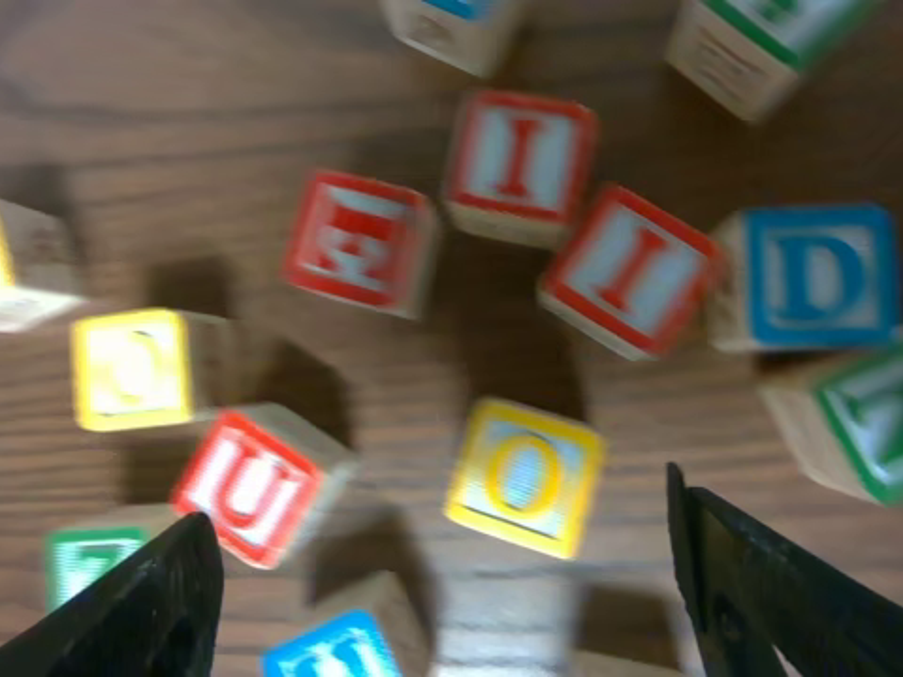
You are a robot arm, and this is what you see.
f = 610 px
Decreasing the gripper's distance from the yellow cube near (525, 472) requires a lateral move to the right.
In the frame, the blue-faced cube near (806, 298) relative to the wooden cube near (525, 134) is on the right.
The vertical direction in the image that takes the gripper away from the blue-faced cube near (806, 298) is down.
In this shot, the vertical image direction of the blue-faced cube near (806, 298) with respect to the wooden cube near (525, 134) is down.
